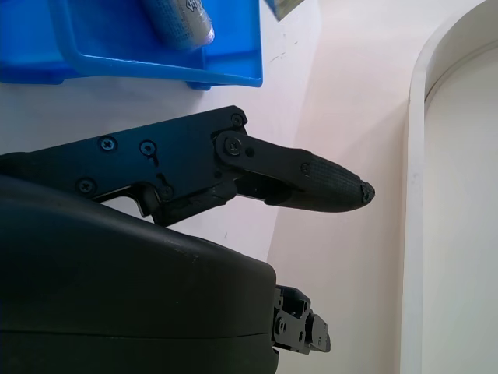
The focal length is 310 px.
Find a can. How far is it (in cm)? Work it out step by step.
Pixel: (182, 23)
Edge pixels: (153, 24), (212, 24)
Size in the image = 212 - 153 = 59 px
Real size ≈ 5.1 cm
Distance from the camera = focal length · real size / size in the image = 310 · 5.1 / 59 = 26.8 cm
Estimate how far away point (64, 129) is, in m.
0.213
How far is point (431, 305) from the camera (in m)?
0.721
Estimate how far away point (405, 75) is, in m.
0.974
